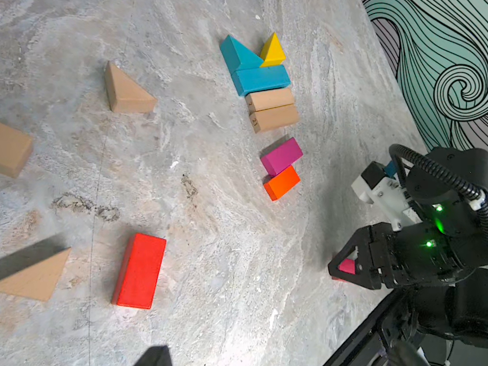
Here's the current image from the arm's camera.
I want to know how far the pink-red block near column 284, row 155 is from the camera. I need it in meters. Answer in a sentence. The pink-red block near column 284, row 155 sits 0.434 meters from the camera.
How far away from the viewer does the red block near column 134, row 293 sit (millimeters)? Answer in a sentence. In this image, the depth of the red block near column 134, row 293 is roughly 279 millimeters.
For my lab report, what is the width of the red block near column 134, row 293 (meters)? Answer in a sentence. The span of the red block near column 134, row 293 from edge to edge is 0.031 meters.
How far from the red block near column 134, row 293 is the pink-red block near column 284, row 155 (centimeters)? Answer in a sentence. Measured in 3D, the distance from the pink-red block near column 284, row 155 to the red block near column 134, row 293 is 23.7 centimeters.
